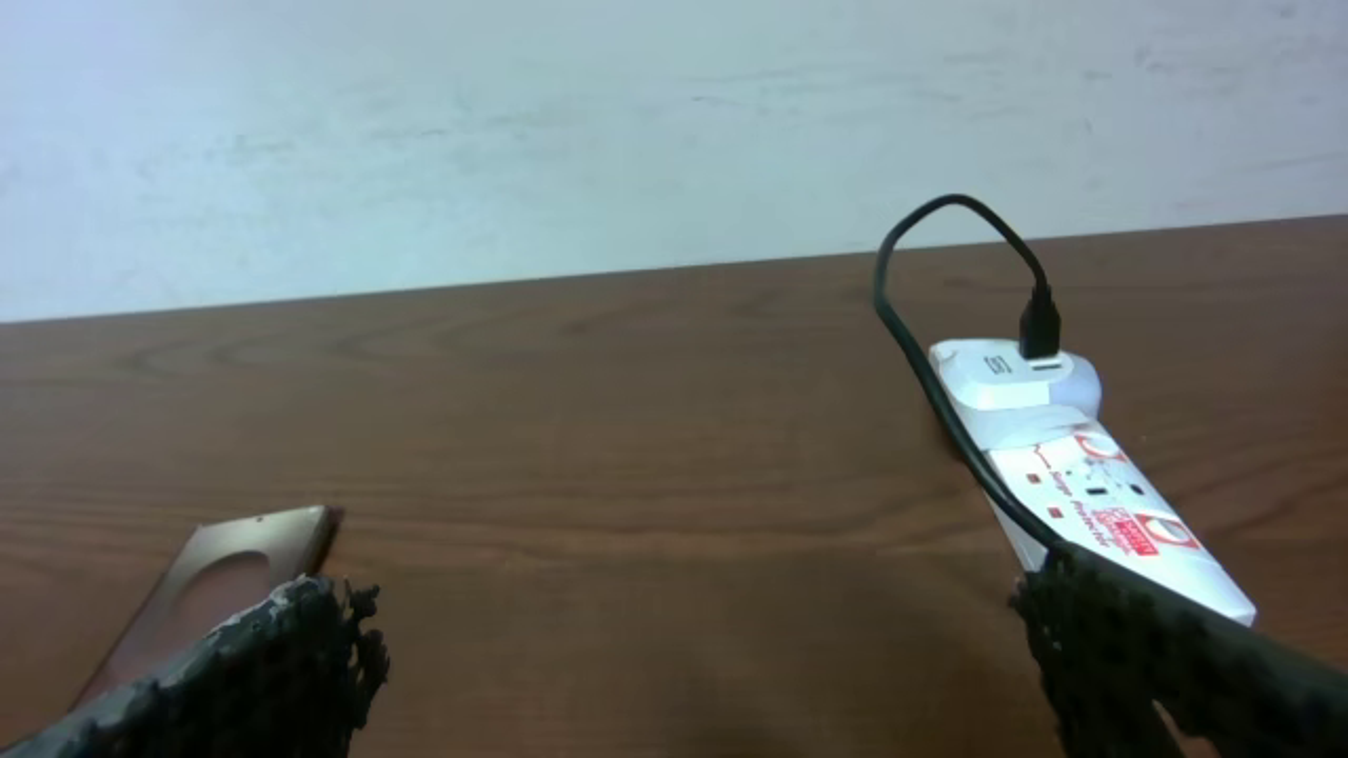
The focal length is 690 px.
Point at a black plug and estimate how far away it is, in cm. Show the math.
Location: (1041, 323)
Opposite edges: (1040, 287), (1040, 356)
Size in pixels = 356 - 287 = 69 px
True size ≈ 3.3 cm
Distance = focal length · true size / size in pixels = 690 · 3.3 / 69 = 33.0 cm
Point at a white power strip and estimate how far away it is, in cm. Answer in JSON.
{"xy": [1026, 401], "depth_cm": 30.9}
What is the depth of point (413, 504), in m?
0.375
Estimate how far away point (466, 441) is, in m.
0.420
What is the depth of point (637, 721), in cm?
25.4
